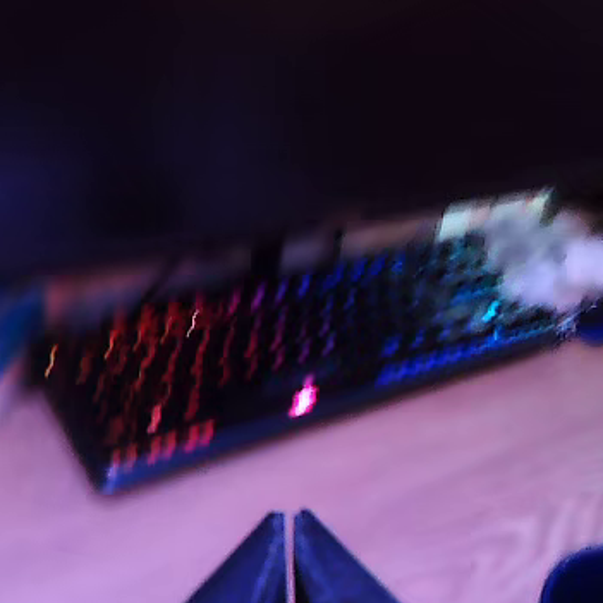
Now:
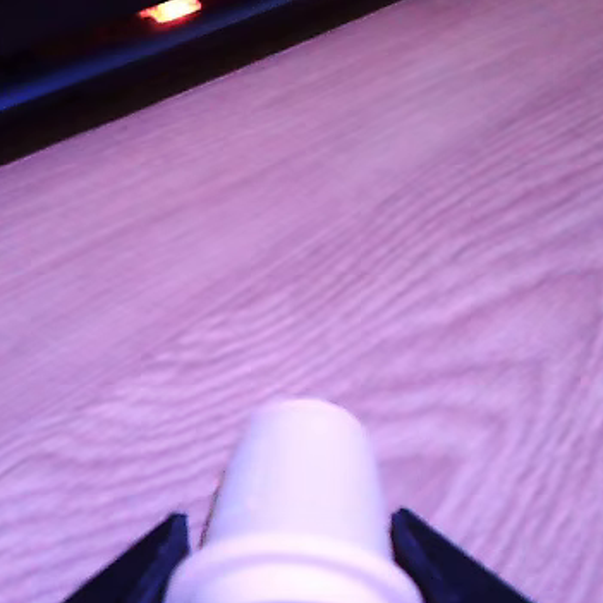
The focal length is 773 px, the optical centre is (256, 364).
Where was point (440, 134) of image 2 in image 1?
[422, 480]
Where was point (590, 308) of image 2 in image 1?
[462, 583]
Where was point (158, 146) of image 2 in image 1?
[283, 467]
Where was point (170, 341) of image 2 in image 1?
hidden
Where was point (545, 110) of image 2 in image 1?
[482, 474]
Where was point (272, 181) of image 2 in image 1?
[333, 494]
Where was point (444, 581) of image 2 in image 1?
on the gripper
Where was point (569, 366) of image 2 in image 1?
out of view
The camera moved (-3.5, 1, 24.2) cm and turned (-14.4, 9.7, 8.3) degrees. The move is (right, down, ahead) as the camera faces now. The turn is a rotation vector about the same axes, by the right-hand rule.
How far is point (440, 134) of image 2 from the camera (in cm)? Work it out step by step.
Match in image 1: (422, 480)
Lens distortion: small
Without the rotation = (422, 480) rotated by (14.4, -9.7, -8.3) degrees = (289, 269)
Shift in x = 289 − 440 = -151 px
Pixels from centre = 289 − 256 = 33 px
Depth = (focal length × move right − pixels from centre × move ahead) ÷ shift = (773 × (-3.5) − 33 × 24.2) ÷ (-151) = (-2705.5 − 798.6) ÷ (-151) = -3504.1 ÷ (-151) = 23.2 cm
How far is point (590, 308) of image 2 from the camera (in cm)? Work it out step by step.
Match in image 1: (462, 583)
Lens distortion: small
Without the rotation = (462, 583) rotated by (14.4, -9.7, -8.3) degrees = (336, 359)
Shift in x = 336 − 590 = -254 px
Pixels from centre = 336 − 256 = 80 px
Depth = (focal length × move right − pixels from centre × move ahead) ÷ shift = (773 × (-3.5) − 80 × 24.2) ÷ (-254) = (-2705.5 − 1936) ÷ (-254) = -4641.5 ÷ (-254) = 18.3 cm
